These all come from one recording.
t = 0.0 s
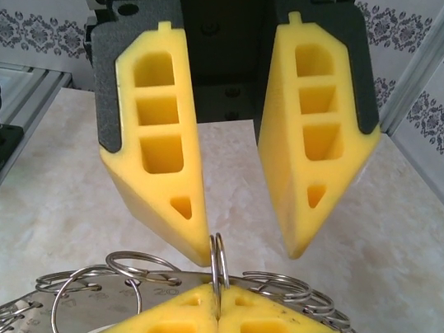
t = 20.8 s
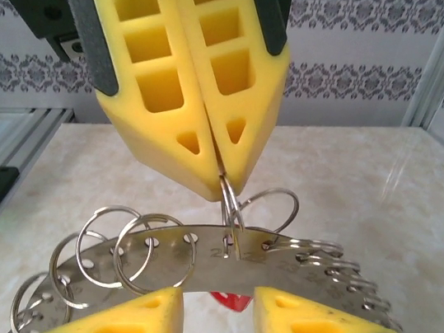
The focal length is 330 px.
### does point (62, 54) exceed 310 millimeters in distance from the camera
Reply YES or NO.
NO

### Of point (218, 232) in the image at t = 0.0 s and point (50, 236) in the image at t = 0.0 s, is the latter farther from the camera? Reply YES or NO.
NO

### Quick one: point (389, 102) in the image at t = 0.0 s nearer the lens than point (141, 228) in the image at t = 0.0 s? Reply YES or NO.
NO

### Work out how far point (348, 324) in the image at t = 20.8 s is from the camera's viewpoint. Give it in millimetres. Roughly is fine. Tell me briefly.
Somewhere near 67 millimeters.

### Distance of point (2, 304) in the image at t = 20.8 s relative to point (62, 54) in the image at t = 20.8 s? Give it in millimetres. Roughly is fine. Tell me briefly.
About 273 millimeters, straight-line.

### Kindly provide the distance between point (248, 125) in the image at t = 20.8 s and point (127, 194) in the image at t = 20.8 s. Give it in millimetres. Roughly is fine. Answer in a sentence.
I get 383 millimeters.

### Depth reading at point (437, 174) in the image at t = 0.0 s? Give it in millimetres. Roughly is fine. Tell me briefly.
655 millimeters.

